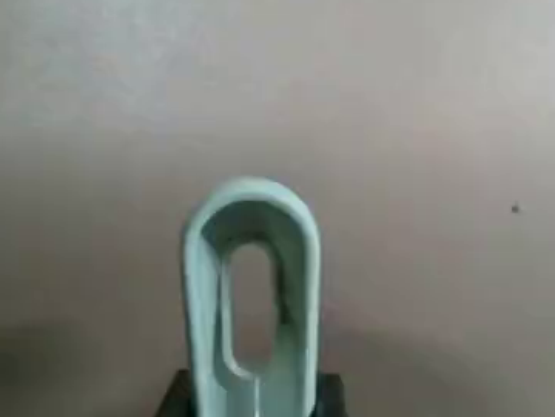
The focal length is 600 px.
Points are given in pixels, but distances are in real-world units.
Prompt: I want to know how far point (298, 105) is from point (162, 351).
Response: around 109 mm

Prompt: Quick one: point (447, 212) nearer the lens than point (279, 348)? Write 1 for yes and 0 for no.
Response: 0

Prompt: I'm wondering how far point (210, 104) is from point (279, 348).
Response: around 117 mm

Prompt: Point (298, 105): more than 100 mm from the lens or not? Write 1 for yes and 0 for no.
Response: 1

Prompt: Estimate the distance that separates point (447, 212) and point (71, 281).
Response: around 150 mm

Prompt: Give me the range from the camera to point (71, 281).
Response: around 227 mm

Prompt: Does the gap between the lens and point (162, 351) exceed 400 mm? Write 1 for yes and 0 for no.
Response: 0

